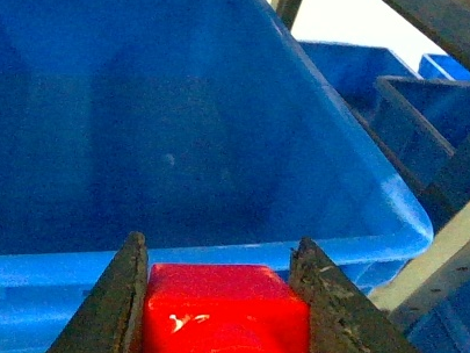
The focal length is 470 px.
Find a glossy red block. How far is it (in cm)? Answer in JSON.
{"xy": [223, 335], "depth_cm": 7.4}
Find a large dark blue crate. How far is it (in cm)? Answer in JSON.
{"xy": [105, 161], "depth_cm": 50.2}
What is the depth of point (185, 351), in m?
0.078
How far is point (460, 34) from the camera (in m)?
0.526
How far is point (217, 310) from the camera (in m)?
0.081
